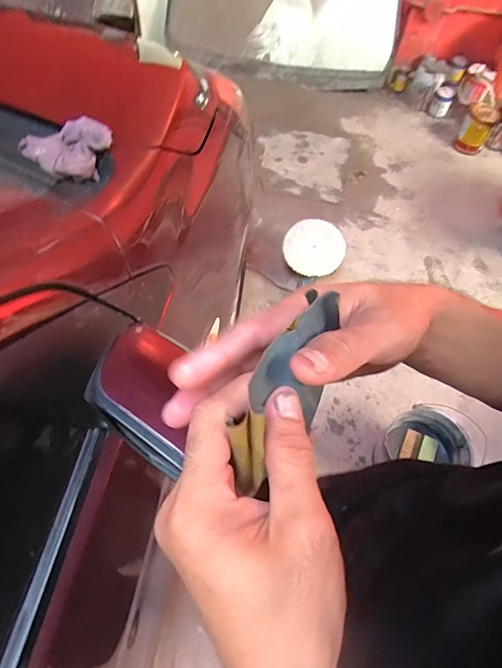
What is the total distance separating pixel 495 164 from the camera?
1.910 metres

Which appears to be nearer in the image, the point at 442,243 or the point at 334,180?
the point at 442,243

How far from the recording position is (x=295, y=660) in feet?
0.544

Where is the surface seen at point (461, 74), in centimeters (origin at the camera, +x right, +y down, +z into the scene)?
(99.7, -123.2, 190.9)

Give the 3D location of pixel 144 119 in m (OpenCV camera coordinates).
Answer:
(-0.321, -0.648, 1.214)

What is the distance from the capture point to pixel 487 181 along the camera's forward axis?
1.897 m

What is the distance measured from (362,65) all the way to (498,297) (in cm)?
147.3

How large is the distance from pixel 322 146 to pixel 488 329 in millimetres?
2132

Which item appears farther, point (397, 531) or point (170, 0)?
point (170, 0)

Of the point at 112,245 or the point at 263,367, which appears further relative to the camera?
the point at 112,245

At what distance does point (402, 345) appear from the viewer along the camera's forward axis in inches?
9.13

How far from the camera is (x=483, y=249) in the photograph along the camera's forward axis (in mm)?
1761

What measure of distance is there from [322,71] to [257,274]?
137.2cm

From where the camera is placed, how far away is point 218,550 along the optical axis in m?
0.167

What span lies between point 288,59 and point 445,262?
1527 millimetres

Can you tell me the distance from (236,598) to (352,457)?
1376mm

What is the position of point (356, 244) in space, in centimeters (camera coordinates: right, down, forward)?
(49.1, -41.6, 187.6)

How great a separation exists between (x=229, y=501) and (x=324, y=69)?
2629mm

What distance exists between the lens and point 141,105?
1.201 m

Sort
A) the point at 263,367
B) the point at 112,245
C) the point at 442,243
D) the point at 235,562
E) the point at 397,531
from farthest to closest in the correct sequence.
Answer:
1. the point at 442,243
2. the point at 112,245
3. the point at 397,531
4. the point at 263,367
5. the point at 235,562

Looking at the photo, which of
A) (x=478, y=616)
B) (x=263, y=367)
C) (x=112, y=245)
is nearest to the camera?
(x=263, y=367)

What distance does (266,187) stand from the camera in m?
2.086

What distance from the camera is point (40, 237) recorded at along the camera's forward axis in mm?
384
